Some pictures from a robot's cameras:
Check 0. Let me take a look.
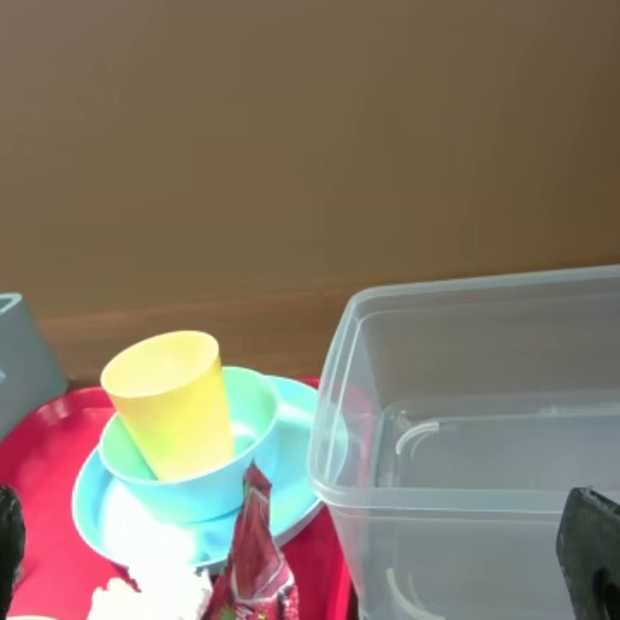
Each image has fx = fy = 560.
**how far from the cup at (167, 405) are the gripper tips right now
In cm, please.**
23.8

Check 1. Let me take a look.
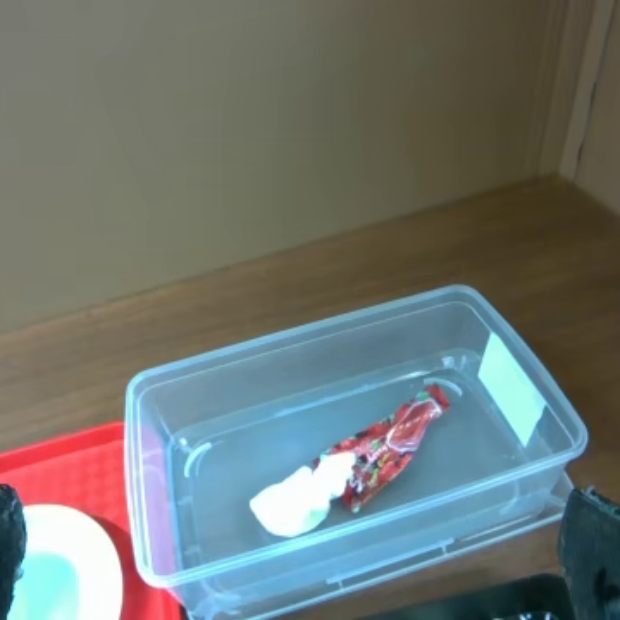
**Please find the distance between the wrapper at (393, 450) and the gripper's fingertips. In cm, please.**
40.2

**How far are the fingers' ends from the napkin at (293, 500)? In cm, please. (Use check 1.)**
35.7

